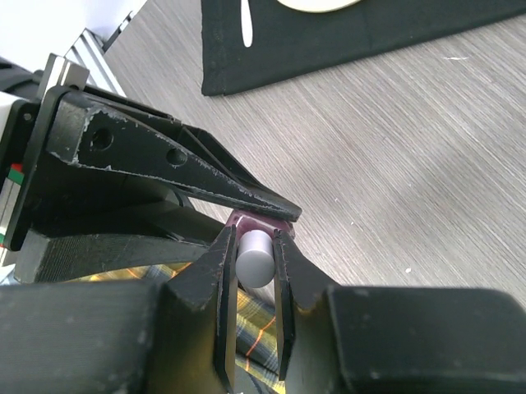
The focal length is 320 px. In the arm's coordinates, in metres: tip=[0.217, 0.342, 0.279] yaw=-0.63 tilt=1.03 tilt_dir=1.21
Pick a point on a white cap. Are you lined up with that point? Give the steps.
White cap: pixel (255, 263)
Going straight down, the gripper lands at: (350, 231)
Gap right in the image ~ 0.011 m, after correcting for the viewing angle (in raw pixels, the point is left of the landing spot)
Gap up in the image ~ -0.010 m
Image right, in the arm's axes = (cos(yaw), sin(yaw)) = (cos(-0.63), sin(-0.63)) = (0.808, -0.589)
Image up, in the arm's axes = (-sin(yaw), cos(yaw)) = (0.589, 0.808)
Move = gap right * image right + gap up * image up = 0.011 * (0.808, -0.589) + (-0.010) * (0.589, 0.808) = (0.003, -0.015) m
New position = tip + move = (0.217, 0.342) + (0.003, -0.015) = (0.220, 0.327) m
Length of the move = sqrt(0.003**2 + (-0.015)**2) = 0.015 m
Lined up (within 0.02 m)? 0.015 < 0.02, so yes
